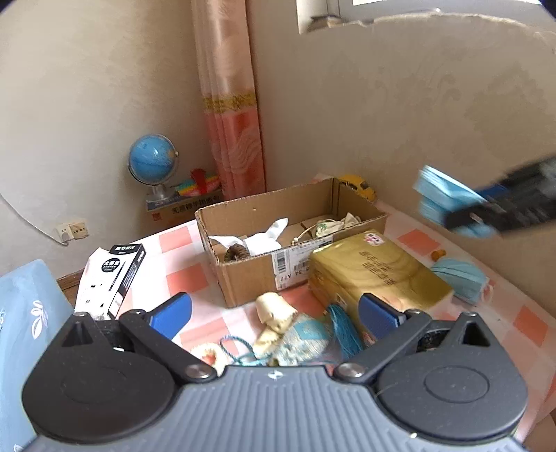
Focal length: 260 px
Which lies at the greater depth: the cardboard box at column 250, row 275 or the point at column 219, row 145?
the point at column 219, row 145
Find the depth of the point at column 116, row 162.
~1.005 meters
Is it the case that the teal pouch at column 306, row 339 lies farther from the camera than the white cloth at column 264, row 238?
no
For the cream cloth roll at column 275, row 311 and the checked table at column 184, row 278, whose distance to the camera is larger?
the checked table
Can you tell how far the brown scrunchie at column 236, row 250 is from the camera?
~0.325 meters
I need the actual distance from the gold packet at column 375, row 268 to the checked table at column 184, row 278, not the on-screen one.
~0.252 meters
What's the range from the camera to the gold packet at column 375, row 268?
~0.242 meters
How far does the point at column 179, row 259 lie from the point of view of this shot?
~0.383 meters
